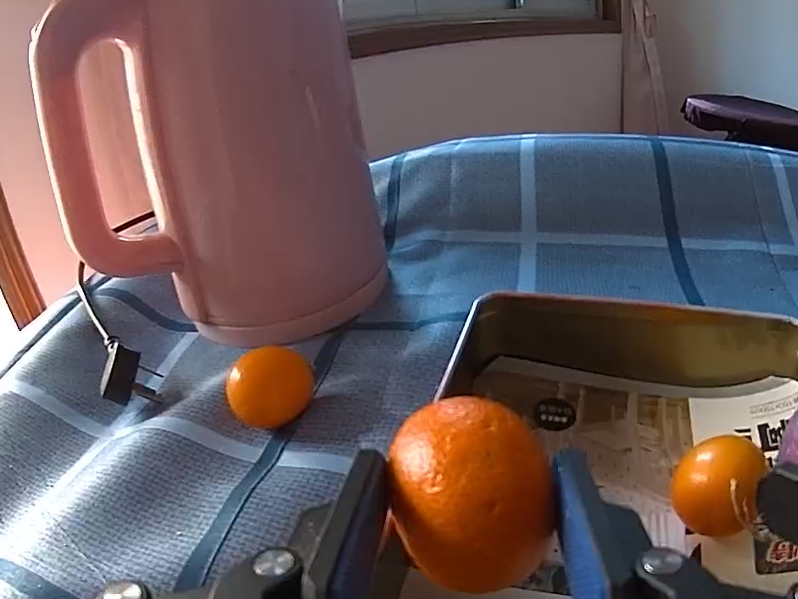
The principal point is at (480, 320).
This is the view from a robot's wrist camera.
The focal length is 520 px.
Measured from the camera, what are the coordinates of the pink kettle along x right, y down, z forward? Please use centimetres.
(-11.6, -14.7, 19.7)
